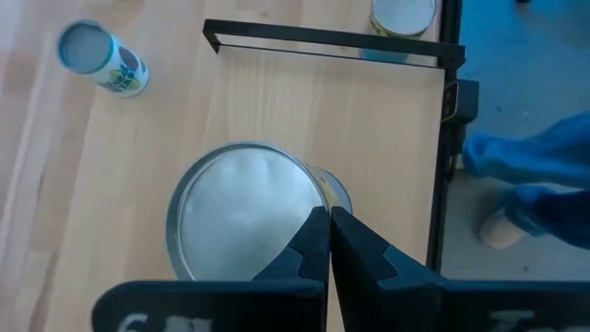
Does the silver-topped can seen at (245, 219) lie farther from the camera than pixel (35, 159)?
No
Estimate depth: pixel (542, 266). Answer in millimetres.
Roughly 1064 millimetres
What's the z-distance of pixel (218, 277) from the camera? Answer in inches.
Roughly 4.6 inches
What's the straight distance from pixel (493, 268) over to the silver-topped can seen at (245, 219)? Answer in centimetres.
Roughly 125.1 centimetres
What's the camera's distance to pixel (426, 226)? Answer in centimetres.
Roughly 23.9 centimetres
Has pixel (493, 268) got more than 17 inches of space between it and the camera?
Yes
